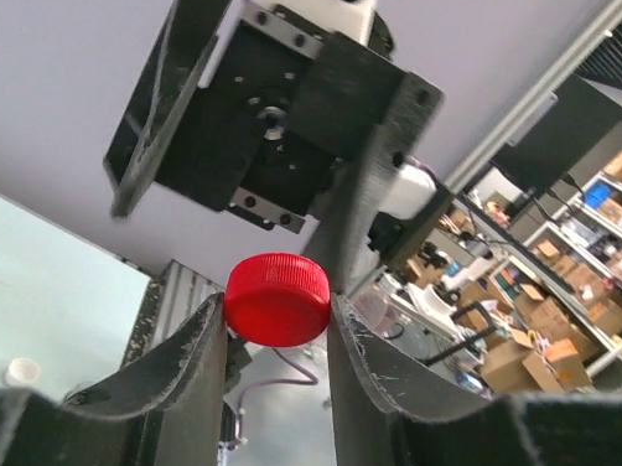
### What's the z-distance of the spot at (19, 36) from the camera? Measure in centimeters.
67.1cm

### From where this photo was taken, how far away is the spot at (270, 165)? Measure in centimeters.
24.3cm

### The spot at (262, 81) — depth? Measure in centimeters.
22.8cm

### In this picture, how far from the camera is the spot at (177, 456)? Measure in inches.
2.6in

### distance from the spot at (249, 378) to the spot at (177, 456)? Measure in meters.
0.708m

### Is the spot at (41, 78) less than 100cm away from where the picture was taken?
Yes

